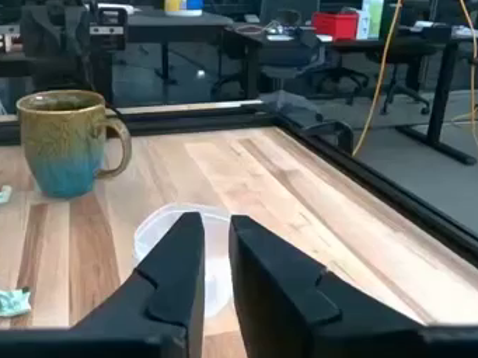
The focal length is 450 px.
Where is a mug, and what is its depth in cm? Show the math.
Position in the image: (66, 141)
Endpoints: (25, 154), (125, 124)
Apparent span = √((125 - 25)² + (154 - 124)²) = 104 px
Real span ≈ 11.9 cm
Depth = focal length · real span / apparent span = 450 · 11.9 / 104 = 51.5 cm
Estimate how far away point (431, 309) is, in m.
0.36
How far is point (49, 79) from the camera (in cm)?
67.9
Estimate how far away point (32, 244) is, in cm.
45.2
